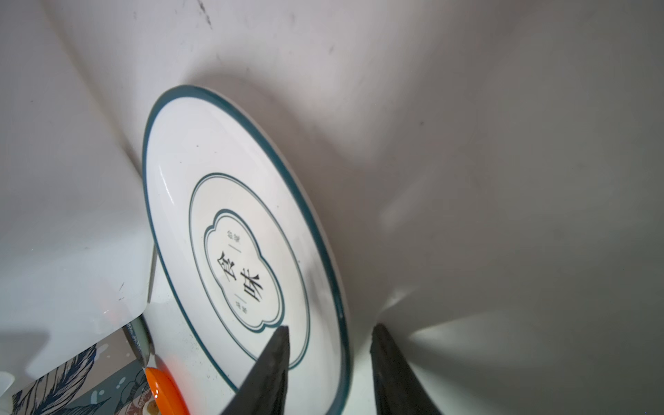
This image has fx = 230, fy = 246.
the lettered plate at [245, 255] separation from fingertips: 64 mm
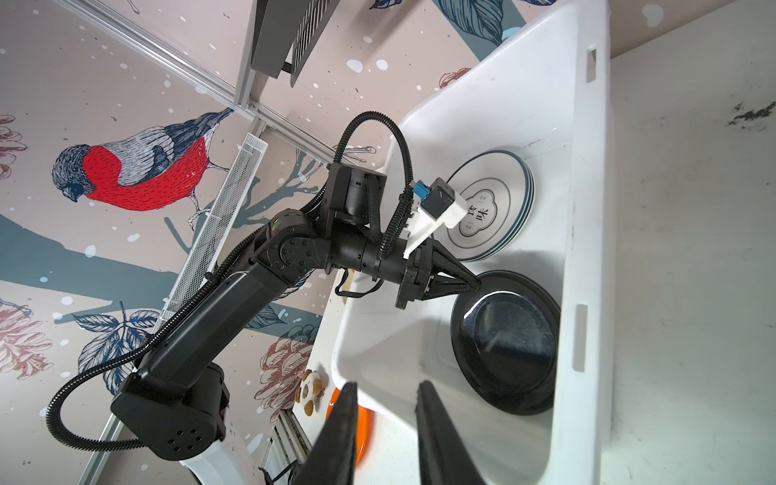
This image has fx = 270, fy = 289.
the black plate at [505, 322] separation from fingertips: 296 mm
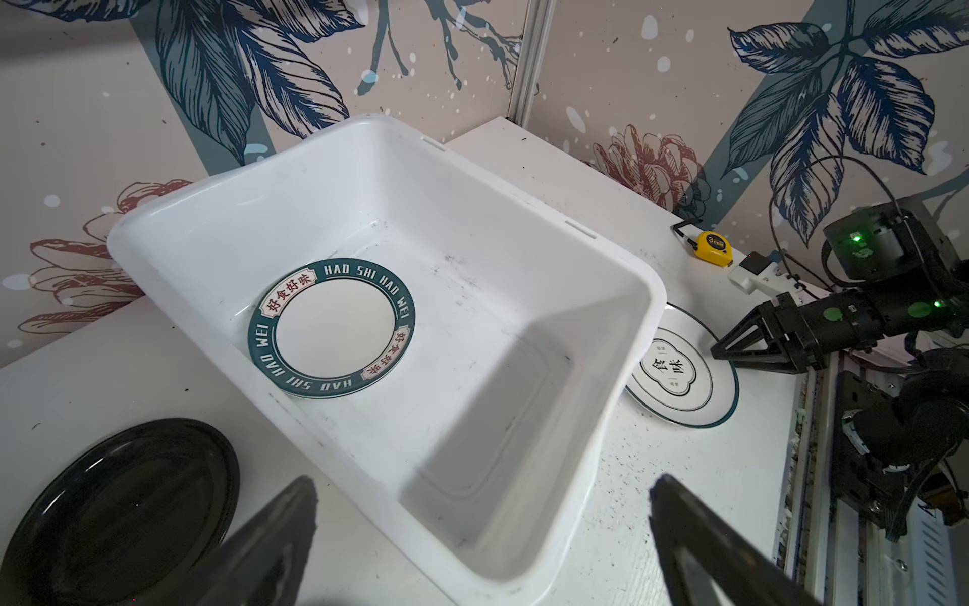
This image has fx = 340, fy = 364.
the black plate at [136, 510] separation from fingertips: 373 mm
